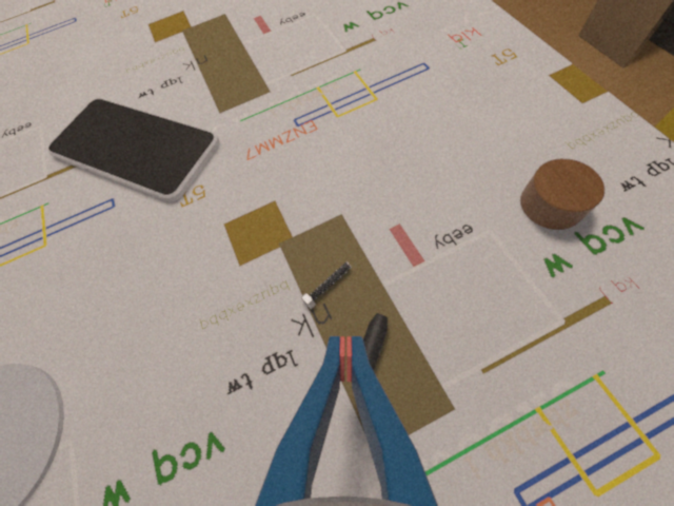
Say which is more distant from the camera: the point at 241,281 or the plug at pixel 375,337. Answer: The point at 241,281 is more distant.
Say which is more distant from the camera: the bolt at pixel 324,285 or the phone at pixel 135,148. Answer: The phone is more distant.
Say which is more distant from the camera: the point at 654,226 or the point at 476,449. Answer: The point at 654,226 is more distant.
Say which is more distant from the camera: the point at 117,101 or the cylinder at pixel 561,193. Answer: The point at 117,101 is more distant.
How far does the point at 566,271 lie from the point of view of this shot? Answer: The depth is 218 millimeters.
